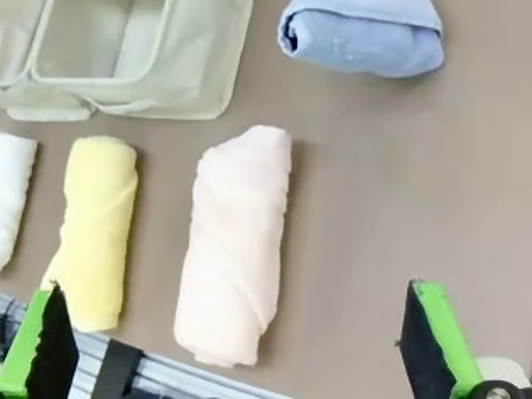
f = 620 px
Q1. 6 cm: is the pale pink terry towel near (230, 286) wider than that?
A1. Yes

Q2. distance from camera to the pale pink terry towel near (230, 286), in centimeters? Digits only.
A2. 57.0

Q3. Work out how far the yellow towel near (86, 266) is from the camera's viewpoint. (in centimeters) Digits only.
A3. 68.3

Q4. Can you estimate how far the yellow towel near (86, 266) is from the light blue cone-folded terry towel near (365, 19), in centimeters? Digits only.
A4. 41.9

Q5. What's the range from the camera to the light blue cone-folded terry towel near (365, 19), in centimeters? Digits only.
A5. 51.3

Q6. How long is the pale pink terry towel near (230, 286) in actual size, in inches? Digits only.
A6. 9.3

